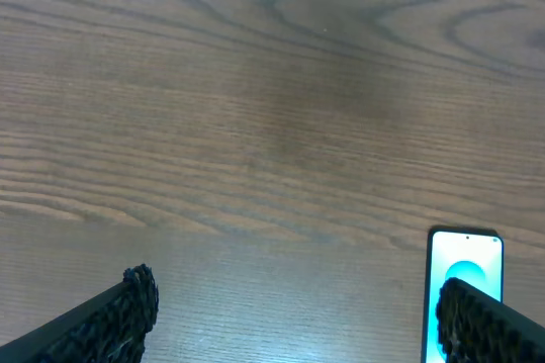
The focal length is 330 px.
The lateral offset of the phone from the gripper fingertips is 166 millimetres to the right.
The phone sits 325 millimetres from the camera.
